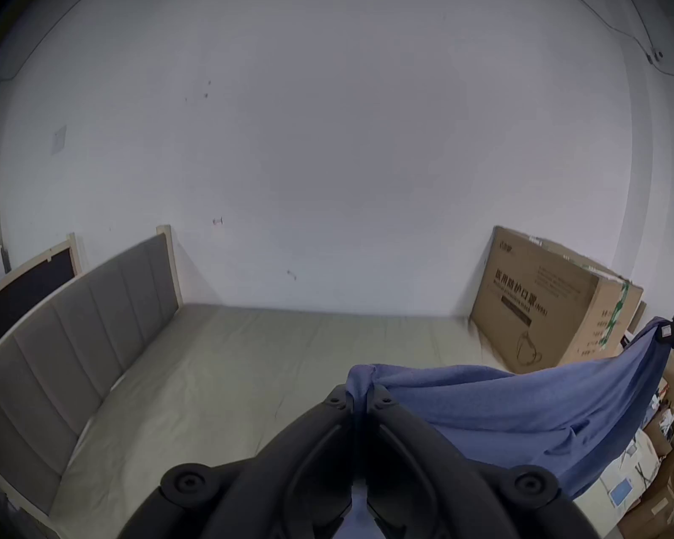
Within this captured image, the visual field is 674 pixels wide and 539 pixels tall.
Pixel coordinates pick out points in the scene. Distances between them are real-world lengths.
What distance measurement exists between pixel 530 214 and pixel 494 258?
0.329m

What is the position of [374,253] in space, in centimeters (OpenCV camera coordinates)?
(16.0, -6.9, 101.1)

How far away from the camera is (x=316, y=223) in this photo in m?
0.962

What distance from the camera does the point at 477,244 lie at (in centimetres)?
99.9

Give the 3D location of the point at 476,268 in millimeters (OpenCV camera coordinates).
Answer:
(680, -13, 1042)

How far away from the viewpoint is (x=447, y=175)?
0.886 metres

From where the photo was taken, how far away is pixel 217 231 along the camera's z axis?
96.0 centimetres

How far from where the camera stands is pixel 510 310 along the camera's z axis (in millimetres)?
822

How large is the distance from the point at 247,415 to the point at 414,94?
1.239m

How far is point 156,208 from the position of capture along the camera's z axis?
35.60 inches

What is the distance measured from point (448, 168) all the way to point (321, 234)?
601 millimetres

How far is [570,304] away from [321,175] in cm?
100.3

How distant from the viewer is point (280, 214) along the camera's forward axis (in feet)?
3.104

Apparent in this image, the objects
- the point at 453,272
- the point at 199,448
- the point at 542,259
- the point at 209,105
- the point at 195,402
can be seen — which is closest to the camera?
the point at 199,448

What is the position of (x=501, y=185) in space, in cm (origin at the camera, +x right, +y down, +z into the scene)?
(74.2, -40.2, 88.8)

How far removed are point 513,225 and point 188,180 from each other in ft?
4.959

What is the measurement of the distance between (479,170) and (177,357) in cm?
141.0

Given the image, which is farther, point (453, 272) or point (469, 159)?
point (453, 272)

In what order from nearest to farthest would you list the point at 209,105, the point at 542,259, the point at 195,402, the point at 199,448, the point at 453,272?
the point at 199,448, the point at 195,402, the point at 542,259, the point at 209,105, the point at 453,272

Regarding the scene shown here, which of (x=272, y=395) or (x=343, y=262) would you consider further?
(x=343, y=262)

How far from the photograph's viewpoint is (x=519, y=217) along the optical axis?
36.97 inches

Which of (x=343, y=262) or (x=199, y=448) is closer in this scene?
(x=199, y=448)

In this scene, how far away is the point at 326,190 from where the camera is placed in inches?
36.04
